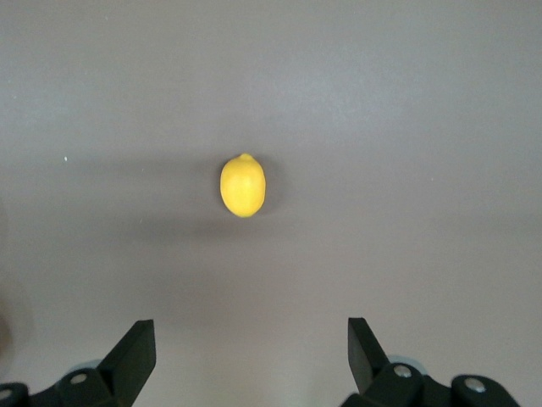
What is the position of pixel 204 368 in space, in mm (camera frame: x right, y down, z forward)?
(-124, 295, 587)

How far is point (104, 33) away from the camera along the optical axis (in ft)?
1.50

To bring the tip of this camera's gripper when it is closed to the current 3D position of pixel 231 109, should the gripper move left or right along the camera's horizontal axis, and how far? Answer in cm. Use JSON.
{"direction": "left", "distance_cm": 5.0}

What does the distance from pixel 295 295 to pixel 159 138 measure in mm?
332

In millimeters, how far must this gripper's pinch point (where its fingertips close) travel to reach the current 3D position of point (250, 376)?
496

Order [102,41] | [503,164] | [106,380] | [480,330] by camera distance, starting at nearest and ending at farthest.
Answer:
[106,380] → [102,41] → [503,164] → [480,330]

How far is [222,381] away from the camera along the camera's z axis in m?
0.59

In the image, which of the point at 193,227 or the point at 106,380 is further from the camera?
the point at 193,227

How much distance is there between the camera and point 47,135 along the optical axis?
1.609 feet

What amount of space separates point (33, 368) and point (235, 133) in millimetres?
562

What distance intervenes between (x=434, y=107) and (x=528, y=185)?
0.20m

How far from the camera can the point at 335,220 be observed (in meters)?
0.52

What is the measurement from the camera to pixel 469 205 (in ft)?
1.68

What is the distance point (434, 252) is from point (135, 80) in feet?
1.75

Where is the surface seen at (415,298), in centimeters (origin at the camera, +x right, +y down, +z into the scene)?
(24.0, 15.9, 55.1)

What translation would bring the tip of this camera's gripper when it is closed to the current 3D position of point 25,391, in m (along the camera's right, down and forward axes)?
(-0.066, -0.002, -0.063)

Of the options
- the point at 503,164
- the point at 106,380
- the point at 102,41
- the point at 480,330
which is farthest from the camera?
the point at 480,330

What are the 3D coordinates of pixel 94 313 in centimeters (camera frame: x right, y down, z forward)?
(-30.9, 18.8, 56.2)

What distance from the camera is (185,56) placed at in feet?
1.52

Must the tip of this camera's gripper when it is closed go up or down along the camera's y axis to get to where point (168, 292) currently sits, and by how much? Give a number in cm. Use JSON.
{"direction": "down", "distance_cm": 8.7}

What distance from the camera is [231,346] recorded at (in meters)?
0.58

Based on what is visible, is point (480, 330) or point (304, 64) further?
point (480, 330)

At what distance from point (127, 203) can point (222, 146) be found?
0.18 metres

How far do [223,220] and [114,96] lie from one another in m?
0.24

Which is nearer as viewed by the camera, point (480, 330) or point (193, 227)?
point (193, 227)

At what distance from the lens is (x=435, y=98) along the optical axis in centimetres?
47.4

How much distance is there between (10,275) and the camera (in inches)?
21.50
